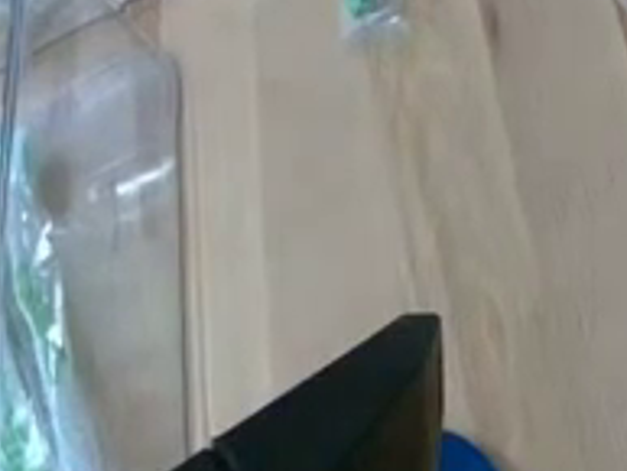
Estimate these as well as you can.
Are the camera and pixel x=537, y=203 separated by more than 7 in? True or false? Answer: true
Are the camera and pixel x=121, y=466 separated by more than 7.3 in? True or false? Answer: true
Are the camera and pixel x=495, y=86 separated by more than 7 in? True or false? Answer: true
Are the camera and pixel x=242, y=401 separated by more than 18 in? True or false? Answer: false
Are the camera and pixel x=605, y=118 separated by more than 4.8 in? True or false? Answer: true
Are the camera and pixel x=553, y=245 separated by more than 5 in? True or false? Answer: true
